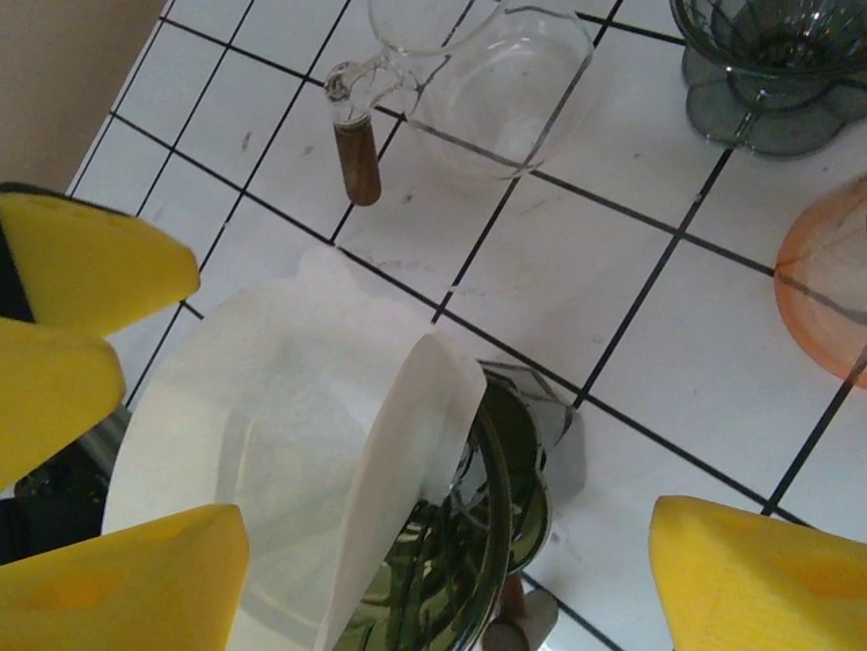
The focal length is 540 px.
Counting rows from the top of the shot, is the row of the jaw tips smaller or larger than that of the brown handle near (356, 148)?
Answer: larger
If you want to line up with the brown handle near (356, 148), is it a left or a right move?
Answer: left
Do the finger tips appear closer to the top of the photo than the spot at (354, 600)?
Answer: yes
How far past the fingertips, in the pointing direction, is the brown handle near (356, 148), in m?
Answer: 0.230
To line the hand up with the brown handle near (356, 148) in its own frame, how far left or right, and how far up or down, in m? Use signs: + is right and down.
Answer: -0.044, -0.032
